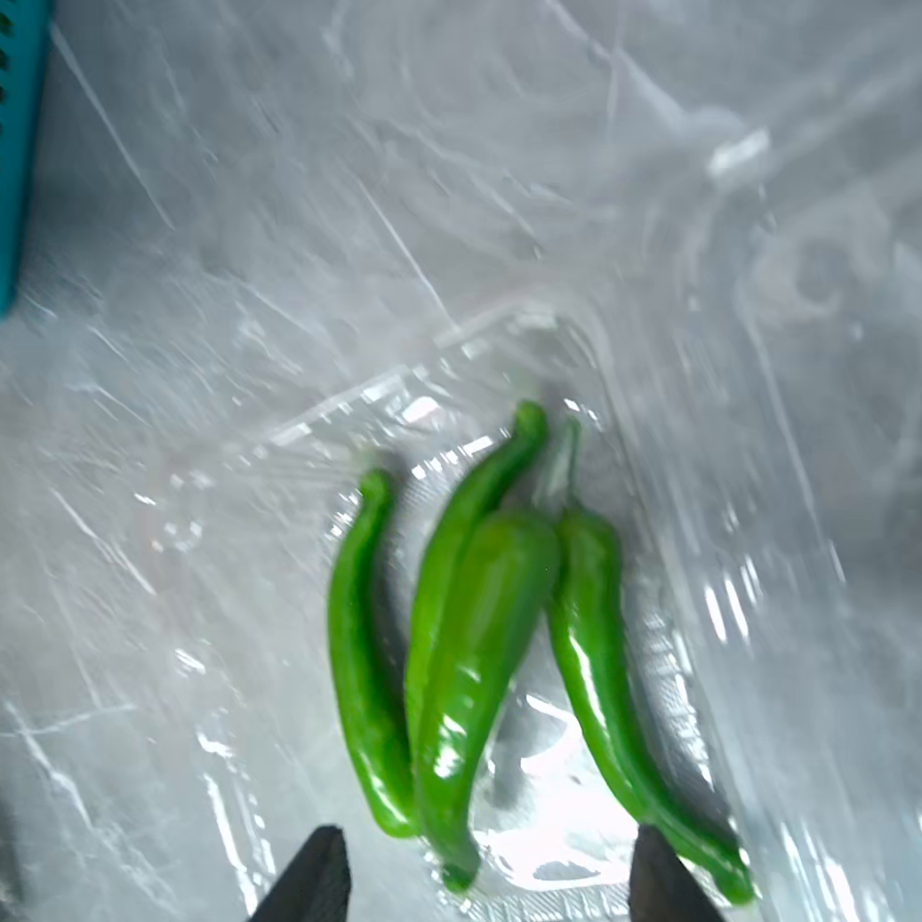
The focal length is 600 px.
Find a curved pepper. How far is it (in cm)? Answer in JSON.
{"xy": [481, 492], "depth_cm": 16.1}
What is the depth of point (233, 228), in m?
0.208
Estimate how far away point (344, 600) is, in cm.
18.6
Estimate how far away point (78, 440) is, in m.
0.244
